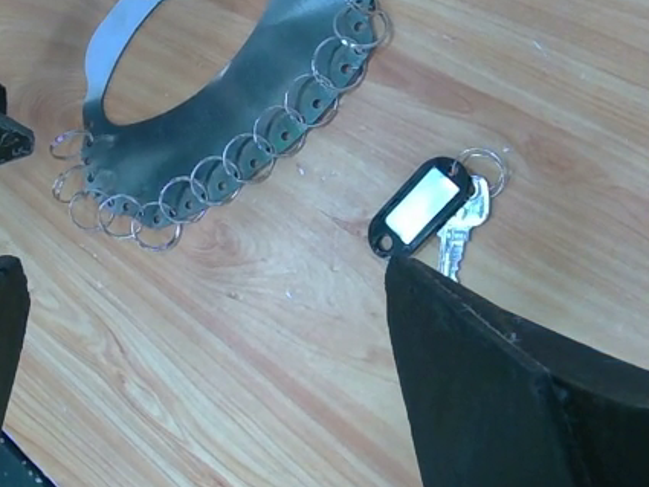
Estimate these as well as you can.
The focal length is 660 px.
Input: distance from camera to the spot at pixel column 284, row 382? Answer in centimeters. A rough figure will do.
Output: 29
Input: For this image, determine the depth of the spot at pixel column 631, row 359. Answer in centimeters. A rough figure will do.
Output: 25
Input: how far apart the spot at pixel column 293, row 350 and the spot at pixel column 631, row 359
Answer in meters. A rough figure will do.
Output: 0.13
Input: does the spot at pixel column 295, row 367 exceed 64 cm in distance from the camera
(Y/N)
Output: N.
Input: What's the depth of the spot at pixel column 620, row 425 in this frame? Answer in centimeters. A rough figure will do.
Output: 7
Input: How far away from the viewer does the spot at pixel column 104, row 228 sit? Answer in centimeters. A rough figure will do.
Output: 32
